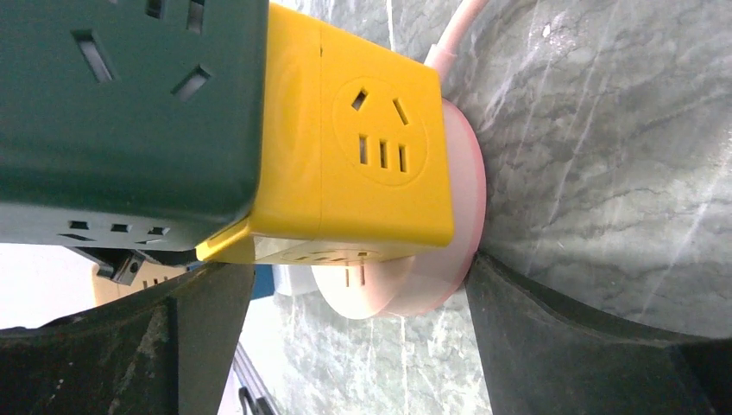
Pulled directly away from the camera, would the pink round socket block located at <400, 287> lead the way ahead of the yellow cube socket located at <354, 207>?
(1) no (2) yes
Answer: 2
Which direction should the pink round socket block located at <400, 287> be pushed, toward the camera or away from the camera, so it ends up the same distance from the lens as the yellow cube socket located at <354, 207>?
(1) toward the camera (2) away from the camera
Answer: 1
